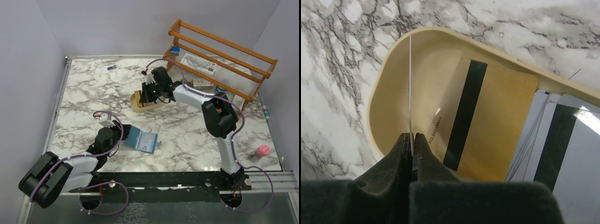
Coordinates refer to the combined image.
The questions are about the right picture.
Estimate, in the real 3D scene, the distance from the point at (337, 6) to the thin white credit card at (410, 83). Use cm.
Just about 12.5 cm.
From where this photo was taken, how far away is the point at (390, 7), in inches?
It's about 8.1 in away.
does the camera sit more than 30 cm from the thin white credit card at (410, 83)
no
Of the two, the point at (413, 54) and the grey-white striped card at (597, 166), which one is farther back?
The point at (413, 54).
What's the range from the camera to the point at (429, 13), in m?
Roughly 0.194 m from the viewpoint.
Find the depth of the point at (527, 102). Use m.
It's about 0.166 m away.
